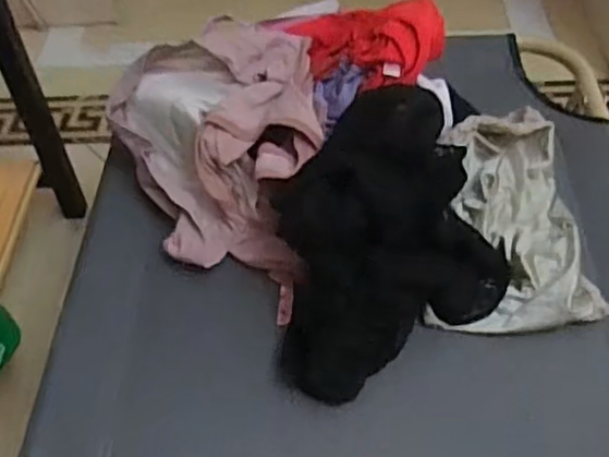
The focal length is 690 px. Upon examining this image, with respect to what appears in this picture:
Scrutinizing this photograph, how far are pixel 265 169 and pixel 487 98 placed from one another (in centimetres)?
32.1

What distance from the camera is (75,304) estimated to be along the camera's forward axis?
61.9 centimetres

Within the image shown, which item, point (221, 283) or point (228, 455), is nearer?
point (228, 455)

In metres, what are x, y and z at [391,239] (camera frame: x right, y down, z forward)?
(0.073, 0.009, 0.575)

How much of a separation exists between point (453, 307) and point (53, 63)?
1.048 metres

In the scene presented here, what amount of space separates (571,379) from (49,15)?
3.777ft

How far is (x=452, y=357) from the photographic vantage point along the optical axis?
597 mm

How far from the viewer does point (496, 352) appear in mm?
597

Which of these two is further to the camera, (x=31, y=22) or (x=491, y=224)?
(x=31, y=22)

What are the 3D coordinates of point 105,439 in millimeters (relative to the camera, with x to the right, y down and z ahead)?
(-160, 169, 548)

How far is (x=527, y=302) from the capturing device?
60.9cm

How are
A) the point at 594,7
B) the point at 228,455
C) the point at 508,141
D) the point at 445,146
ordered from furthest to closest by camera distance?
1. the point at 594,7
2. the point at 508,141
3. the point at 445,146
4. the point at 228,455

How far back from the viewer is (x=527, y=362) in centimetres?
58.8

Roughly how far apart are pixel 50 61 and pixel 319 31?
803mm

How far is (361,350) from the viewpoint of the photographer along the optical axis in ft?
1.852

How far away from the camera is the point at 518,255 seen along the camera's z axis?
24.34 inches

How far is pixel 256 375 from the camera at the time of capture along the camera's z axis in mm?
595

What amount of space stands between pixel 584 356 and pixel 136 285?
40.1 centimetres

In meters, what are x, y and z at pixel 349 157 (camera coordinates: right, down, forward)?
(0.036, -0.057, 0.551)

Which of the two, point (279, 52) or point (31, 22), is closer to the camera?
point (279, 52)

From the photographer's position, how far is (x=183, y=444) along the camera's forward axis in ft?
1.815

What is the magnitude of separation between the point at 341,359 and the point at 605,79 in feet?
2.851

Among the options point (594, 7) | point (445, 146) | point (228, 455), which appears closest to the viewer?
point (228, 455)
